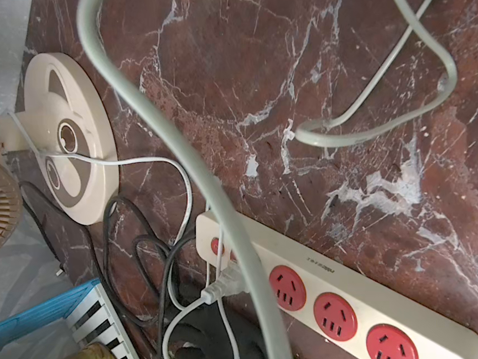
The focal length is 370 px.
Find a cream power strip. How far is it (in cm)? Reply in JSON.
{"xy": [425, 353], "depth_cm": 24.0}
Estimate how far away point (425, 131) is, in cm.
23.0
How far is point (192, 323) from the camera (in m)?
0.437
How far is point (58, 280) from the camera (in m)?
0.753
